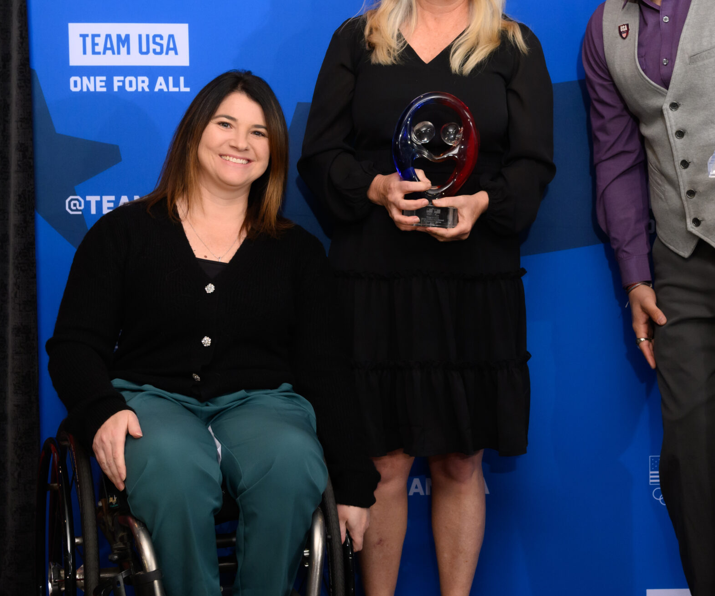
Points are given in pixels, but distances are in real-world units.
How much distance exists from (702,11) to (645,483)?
4.03 ft

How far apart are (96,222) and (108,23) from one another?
1.85 feet

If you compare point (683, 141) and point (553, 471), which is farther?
point (553, 471)

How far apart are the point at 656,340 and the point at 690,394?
16 cm

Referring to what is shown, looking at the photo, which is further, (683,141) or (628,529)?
(628,529)

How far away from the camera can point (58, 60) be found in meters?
2.41

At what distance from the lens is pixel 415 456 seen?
2.22 metres

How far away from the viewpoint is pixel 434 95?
1997 mm

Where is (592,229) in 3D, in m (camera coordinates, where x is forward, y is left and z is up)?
(2.45, -0.63, 0.18)

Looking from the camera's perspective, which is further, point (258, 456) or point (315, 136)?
point (315, 136)

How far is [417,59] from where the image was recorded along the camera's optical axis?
216 centimetres

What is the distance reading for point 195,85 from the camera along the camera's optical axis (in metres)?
2.43

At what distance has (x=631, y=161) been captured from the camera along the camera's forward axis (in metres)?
2.26

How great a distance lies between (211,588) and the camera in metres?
1.75

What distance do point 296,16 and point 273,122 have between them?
1.53 ft

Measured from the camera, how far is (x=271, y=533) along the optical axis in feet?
5.82

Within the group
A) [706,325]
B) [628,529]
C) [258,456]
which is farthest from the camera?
[628,529]

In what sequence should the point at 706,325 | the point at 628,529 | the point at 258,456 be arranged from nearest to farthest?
the point at 258,456, the point at 706,325, the point at 628,529

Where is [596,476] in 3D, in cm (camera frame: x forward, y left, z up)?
(249, -64, -48)

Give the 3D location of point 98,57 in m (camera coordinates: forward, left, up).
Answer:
(2.41, 0.66, 0.61)

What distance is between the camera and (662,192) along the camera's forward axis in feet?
7.13

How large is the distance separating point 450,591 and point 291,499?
677 mm

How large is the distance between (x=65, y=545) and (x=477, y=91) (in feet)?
4.25
